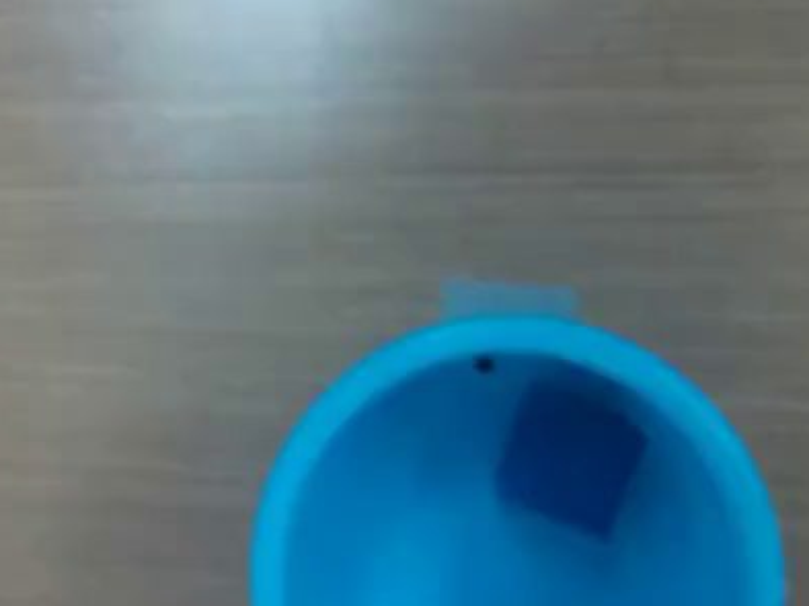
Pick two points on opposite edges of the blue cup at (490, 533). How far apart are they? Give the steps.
Actual span ≈ 9.8 cm
Opposite edges: (253, 605), (747, 455)
Span in the image = sqrt((747 - 253)^2 + (605 - 455)^2) = 516 px
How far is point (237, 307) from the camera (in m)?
0.32
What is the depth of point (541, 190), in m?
0.31
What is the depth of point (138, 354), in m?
0.32
